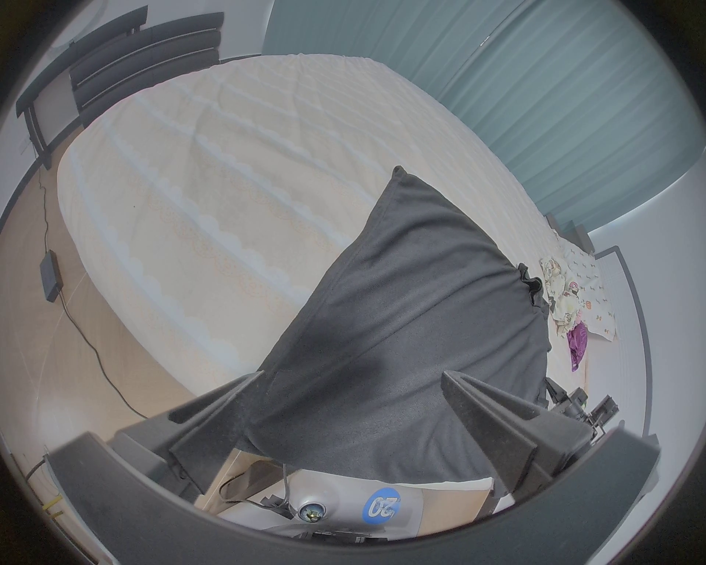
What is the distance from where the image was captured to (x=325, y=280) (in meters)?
0.181

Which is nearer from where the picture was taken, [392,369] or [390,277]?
[392,369]

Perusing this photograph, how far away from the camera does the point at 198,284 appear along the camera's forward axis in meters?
0.135

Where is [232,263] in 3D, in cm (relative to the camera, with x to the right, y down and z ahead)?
(-10.6, -1.7, 15.2)

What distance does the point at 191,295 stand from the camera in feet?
0.426

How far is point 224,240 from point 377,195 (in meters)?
0.194

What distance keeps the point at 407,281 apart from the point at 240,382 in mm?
188

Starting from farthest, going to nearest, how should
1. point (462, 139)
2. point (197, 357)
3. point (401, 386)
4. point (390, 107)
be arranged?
point (462, 139) → point (390, 107) → point (401, 386) → point (197, 357)

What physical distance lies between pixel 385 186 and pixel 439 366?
25.0 centimetres

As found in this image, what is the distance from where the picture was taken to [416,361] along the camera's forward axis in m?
0.188

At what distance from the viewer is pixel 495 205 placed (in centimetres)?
44.8

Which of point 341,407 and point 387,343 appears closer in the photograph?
point 341,407

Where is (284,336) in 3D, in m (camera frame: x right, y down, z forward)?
(-0.057, 0.045, 0.151)

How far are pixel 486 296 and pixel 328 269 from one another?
0.266m

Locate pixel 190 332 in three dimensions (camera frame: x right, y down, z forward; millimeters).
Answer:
(-130, 40, 122)

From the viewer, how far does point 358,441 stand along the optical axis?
140mm

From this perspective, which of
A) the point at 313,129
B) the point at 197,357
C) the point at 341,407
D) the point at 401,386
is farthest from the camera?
the point at 313,129

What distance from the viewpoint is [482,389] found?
6.3 centimetres

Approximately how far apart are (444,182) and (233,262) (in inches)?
15.82

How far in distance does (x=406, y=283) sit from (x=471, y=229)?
0.718 feet

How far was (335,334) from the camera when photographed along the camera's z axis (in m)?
0.165

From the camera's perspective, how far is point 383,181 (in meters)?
0.260
